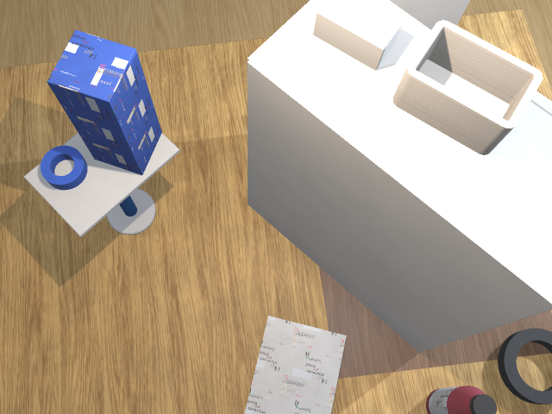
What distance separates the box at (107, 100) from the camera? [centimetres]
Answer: 58 cm.
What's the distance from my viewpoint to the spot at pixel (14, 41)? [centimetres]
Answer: Roughly 178 cm from the viewpoint.
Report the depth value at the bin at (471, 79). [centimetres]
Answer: The depth is 57 cm.
